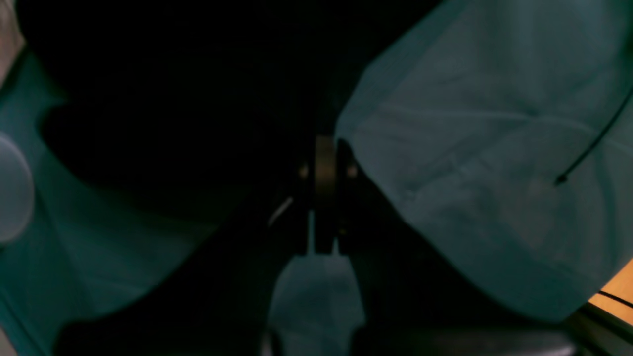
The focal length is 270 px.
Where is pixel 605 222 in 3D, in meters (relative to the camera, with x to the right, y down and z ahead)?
(0.232, 0.034, 0.215)

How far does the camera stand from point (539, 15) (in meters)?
0.186

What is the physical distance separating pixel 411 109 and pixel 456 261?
0.124 meters

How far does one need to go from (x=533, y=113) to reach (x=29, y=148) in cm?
35.4

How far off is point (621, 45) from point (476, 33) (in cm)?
11.6

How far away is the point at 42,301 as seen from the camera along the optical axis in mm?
191

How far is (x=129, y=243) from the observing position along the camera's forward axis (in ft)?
0.622

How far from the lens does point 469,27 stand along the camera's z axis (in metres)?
0.184

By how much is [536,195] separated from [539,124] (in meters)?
0.054

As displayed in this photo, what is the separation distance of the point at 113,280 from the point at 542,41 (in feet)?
1.158

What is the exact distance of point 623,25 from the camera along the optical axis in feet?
0.630

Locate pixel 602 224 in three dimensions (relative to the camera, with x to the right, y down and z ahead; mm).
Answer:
(229, 35, 216)

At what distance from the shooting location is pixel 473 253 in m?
0.210

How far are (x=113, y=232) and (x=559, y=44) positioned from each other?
0.346 metres

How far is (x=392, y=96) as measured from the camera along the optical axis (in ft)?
0.615

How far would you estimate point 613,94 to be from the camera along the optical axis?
199 mm

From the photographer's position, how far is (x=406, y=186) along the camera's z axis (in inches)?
7.78

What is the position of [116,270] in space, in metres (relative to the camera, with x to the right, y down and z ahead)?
(-0.148, 0.065, 0.192)
